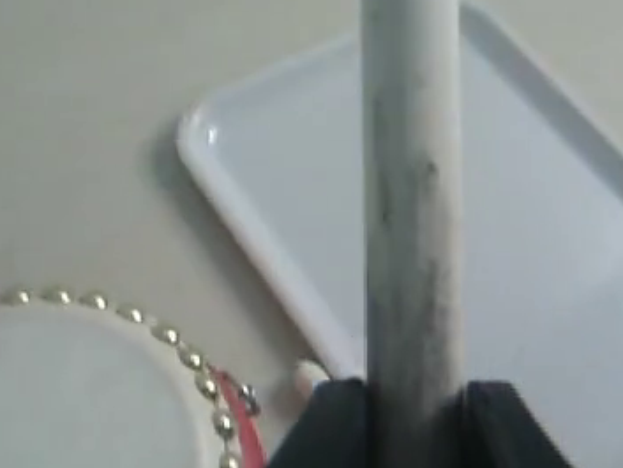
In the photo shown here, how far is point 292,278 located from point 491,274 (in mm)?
93

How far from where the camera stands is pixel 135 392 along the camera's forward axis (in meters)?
0.256

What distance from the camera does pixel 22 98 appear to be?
0.445 meters

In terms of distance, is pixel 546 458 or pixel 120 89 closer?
pixel 546 458

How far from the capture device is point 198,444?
0.250m

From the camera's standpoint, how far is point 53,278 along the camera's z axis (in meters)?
0.394

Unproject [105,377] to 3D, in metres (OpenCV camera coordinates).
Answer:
(-0.058, 0.041, 0.258)

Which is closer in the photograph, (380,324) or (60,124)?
(380,324)

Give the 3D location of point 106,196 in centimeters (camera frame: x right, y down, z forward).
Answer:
(-9.4, -1.7, 41.7)

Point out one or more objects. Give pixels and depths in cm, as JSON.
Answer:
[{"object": "white tray", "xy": [553, 253], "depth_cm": 41.0}]

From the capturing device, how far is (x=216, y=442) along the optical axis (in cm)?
25.2

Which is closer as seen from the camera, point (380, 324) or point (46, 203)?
point (380, 324)

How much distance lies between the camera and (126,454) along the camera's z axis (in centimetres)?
24.7

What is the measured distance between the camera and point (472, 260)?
1.332 feet

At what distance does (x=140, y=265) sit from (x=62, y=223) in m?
0.042

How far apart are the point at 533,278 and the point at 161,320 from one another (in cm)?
17.0

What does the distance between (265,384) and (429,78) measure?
27.9cm

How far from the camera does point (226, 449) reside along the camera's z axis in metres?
0.252
